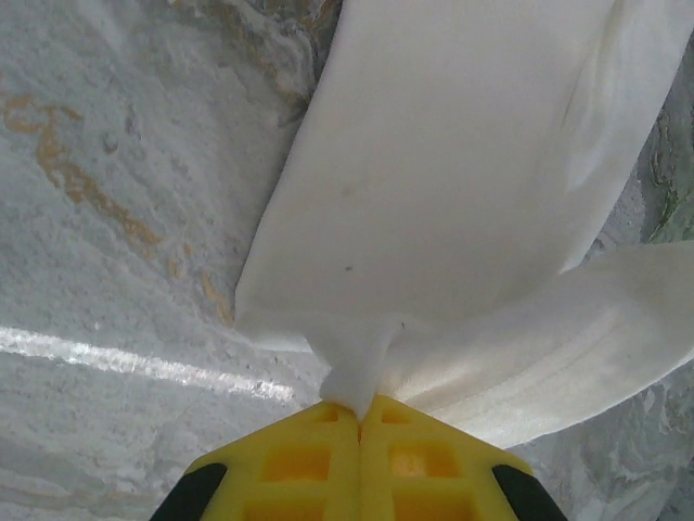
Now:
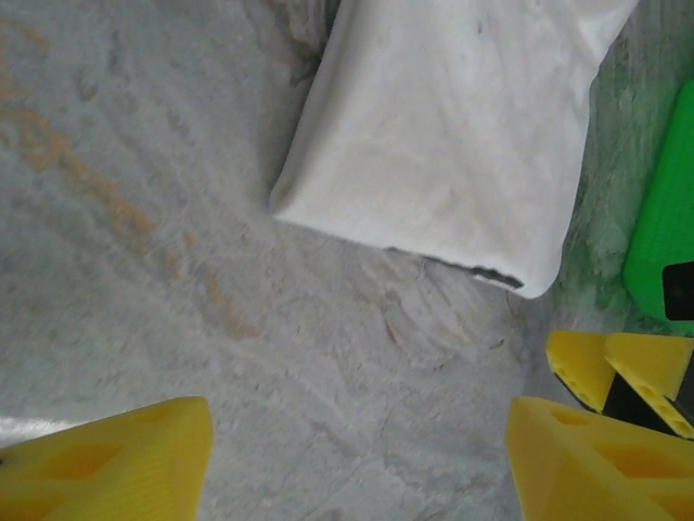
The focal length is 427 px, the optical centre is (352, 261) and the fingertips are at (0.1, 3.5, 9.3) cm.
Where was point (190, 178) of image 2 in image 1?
[188, 204]
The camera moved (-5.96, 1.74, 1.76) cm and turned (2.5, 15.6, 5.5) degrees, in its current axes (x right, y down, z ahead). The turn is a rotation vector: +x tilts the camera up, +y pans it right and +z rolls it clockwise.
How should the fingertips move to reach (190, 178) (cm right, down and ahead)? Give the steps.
Match in image 1: (188, 204)
Lens distortion: small
Corrected for the turn = (188, 204) rotated by (-2.5, -15.6, -5.5) degrees = (31, 240)
Parallax in x = 31 − 190 = -159 px
Pixels from centre = 31 − 352 = -321 px
Depth = (focal length × move right − pixels from centre × move ahead) / parallax = (427 × (-5.96) − (-321) × 1.76) / (-159) = (-2544.92 − (-564.96)) / (-159) = -1979.96 / (-159) = 12.5 cm
Right of the camera = (x − centre x) × depth / focal length = (190 − 352) × 12.5 / 427 = -4.7 cm
Down from the camera = (y − centre y) × depth / focal length = (178 − 261) × 12.5 / 427 = -2.4 cm
From the fingertips = (right, down, depth) − fingertips = (-4.7, -2.4, 12.5) − (0.1, 3.5, 9.3) = (-4.8, -5.9, 3.2) cm
Between the fingers? no
